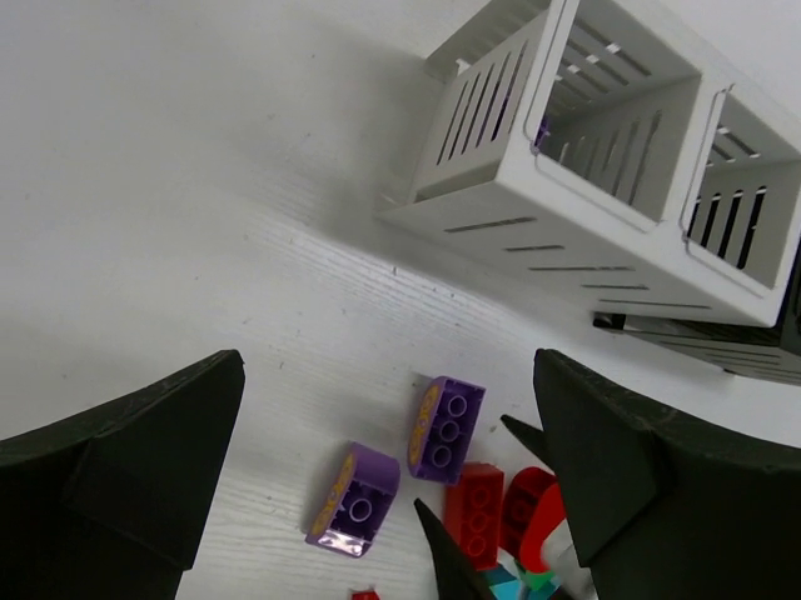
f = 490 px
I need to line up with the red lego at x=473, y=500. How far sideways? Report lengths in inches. 2.0 inches to the right
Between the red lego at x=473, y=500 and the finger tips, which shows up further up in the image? the finger tips
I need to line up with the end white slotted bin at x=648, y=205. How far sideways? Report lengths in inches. 4.6 inches to the right
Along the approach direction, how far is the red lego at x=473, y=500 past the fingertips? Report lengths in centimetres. ~1.8 centimetres
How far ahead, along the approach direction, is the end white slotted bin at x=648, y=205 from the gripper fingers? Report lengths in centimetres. ~9.4 centimetres
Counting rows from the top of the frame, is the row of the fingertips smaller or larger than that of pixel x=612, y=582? smaller
